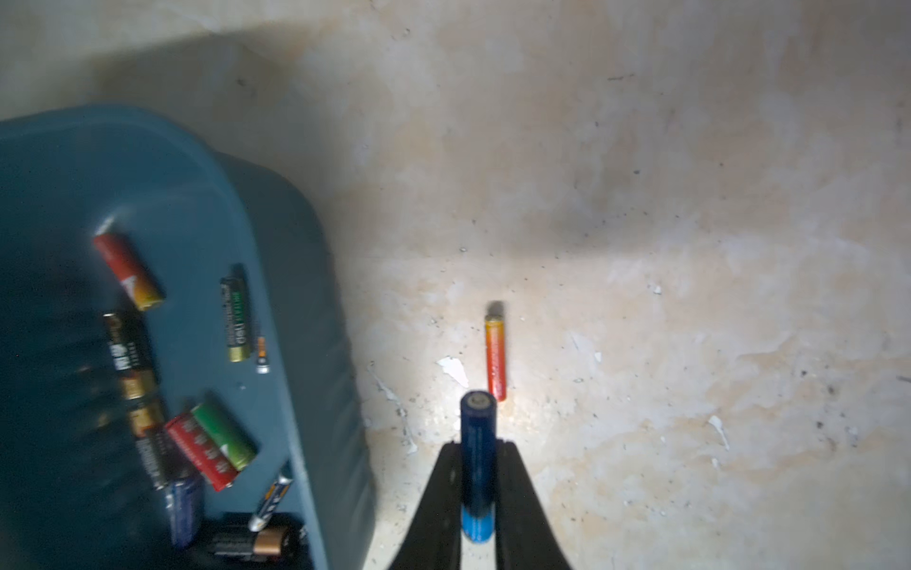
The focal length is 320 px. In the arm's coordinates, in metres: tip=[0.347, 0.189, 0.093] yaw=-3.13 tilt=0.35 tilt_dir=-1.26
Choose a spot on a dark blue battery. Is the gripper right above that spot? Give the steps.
Dark blue battery: pixel (477, 430)
Spot straight below the gripper: (465, 462)
Gap right in the image ≈ 0.004 m
Gap up in the image ≈ 0.018 m
Image right, in the arm's axes = (cos(yaw), sin(yaw)) = (cos(-3.13), sin(-3.13)) = (-1.000, -0.012)
Image up, in the arm's axes = (-sin(yaw), cos(yaw)) = (0.012, -1.000)
Move = gap right · image right + gap up · image up = 0.004 · (-1.000, -0.012) + 0.018 · (0.012, -1.000) = (-0.004, -0.018) m
Target = tip + move = (0.347, 0.189) + (-0.004, -0.018) = (0.343, 0.171) m
Distance to move = √((-0.004)² + (-0.018)²) = 0.018 m
Lined up (within 0.02 m)? 0.018 < 0.02, so yes
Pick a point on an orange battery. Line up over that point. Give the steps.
Orange battery: pixel (496, 357)
Spot straight below the gripper: (465, 462)
Gap right in the image ≈ 0.008 m
Gap up in the image ≈ 0.005 m
Image right, in the arm's axes = (cos(yaw), sin(yaw)) = (cos(-3.13), sin(-3.13)) = (-1.000, -0.012)
Image up, in the arm's axes = (-sin(yaw), cos(yaw)) = (0.012, -1.000)
Move = gap right · image right + gap up · image up = 0.008 · (-1.000, -0.012) + 0.005 · (0.012, -1.000) = (-0.008, -0.005) m
Target = tip + move = (0.347, 0.189) + (-0.008, -0.005) = (0.339, 0.184) m
Distance to move = √((-0.008)² + (-0.005)²) = 0.009 m
Lined up before moving (within 0.02 m)? 0.009 < 0.02, so yes
